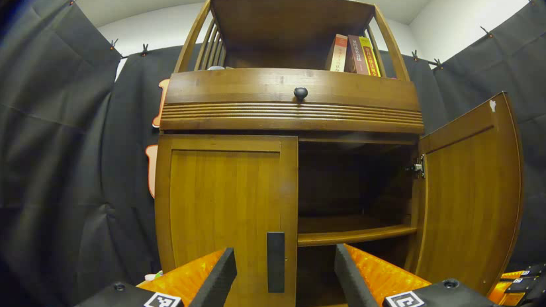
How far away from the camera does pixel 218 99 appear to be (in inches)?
15.69

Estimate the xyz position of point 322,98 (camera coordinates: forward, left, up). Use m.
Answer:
(0.396, -0.097, 0.124)

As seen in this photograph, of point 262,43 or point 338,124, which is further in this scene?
point 262,43

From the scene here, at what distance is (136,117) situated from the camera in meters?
0.952

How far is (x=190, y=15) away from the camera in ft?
5.377

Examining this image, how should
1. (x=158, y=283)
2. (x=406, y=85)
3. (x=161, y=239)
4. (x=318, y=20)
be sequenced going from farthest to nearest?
(x=318, y=20), (x=406, y=85), (x=161, y=239), (x=158, y=283)

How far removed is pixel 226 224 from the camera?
362mm

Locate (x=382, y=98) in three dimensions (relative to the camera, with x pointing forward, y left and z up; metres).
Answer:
(0.394, -0.231, 0.133)

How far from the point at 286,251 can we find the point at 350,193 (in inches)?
18.06

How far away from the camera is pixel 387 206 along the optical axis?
52.9cm

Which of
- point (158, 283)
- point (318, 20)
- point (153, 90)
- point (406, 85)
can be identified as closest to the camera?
point (158, 283)

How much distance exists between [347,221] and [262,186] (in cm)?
32.6

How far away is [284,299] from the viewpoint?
13.22 inches

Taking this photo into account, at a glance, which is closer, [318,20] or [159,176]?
[159,176]

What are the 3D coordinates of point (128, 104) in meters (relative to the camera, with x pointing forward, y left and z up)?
(0.934, 0.796, 0.299)

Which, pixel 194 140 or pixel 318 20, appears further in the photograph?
pixel 318 20

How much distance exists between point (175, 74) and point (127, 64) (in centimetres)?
99.9

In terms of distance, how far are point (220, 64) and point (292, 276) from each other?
0.858 m

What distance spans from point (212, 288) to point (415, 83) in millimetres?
1347

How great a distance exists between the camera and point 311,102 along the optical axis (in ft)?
1.294

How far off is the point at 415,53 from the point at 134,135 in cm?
180.3

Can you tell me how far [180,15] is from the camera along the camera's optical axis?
1633mm

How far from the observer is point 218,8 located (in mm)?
594
